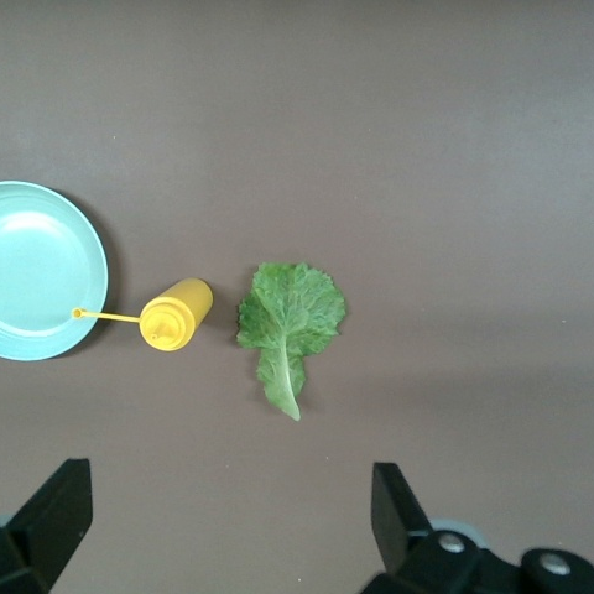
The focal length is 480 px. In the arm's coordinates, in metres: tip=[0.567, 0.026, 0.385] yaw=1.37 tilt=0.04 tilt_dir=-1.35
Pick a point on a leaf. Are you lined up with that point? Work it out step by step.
Leaf: pixel (293, 309)
Spot straight below the gripper: (267, 309)
Gap right in the image ≈ 0.029 m
Gap up in the image ≈ -0.001 m
Image right, in the arm's axes = (cos(yaw), sin(yaw)) = (cos(1.37), sin(1.37)) = (0.199, 0.980)
Image up, in the arm's axes = (-sin(yaw), cos(yaw)) = (-0.980, 0.199)
Move = gap right × image right + gap up × image up = 0.029 × (0.199, 0.980) + (-0.001) × (-0.980, 0.199) = (0.007, 0.028) m
Goal = tip + move = (0.567, 0.026) + (0.007, 0.028) = (0.574, 0.054) m
Length of the move = √(0.007² + 0.028²) = 0.029 m
Lined up (within 0.02 m)? 0.029 ≥ 0.02, so no
